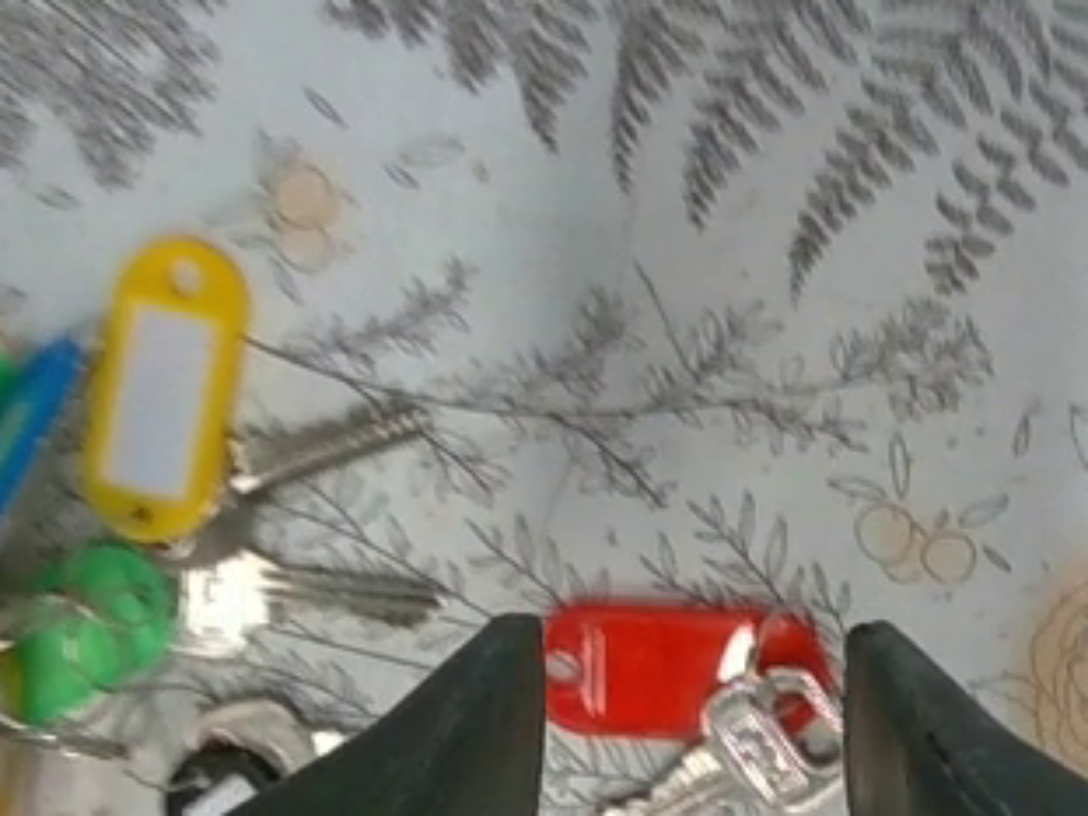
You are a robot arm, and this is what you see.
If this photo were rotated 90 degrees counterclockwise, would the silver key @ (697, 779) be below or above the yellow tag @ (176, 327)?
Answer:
above
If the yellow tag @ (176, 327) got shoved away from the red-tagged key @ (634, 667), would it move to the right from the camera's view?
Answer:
no
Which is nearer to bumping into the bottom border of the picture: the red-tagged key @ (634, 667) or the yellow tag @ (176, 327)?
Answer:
the red-tagged key
